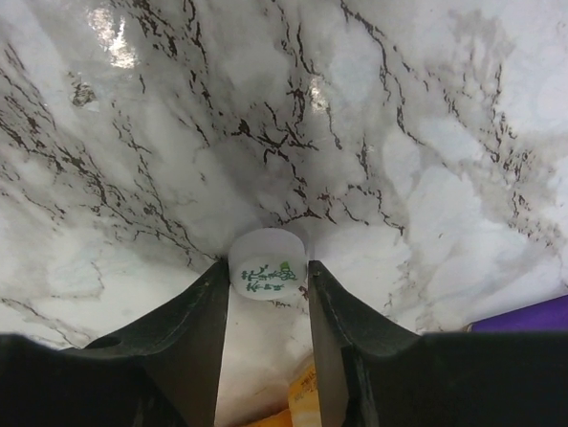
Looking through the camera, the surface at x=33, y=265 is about 136 millimeters away.
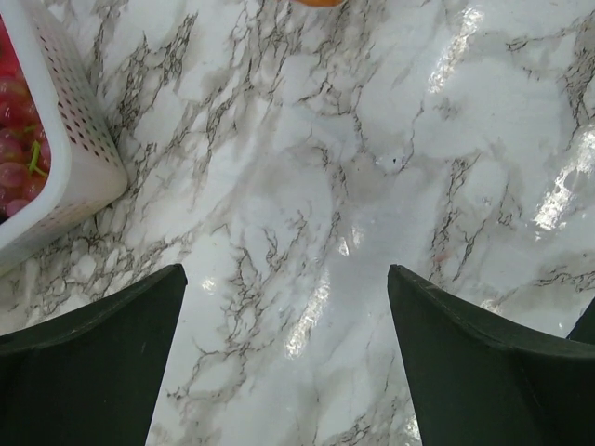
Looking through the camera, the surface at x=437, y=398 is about 101 millimeters away.
